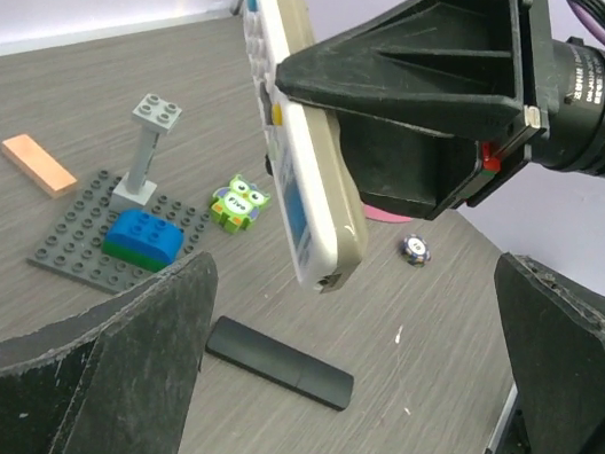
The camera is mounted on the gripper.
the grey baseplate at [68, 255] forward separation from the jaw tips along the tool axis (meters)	0.17
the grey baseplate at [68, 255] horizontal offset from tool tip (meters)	0.27 left
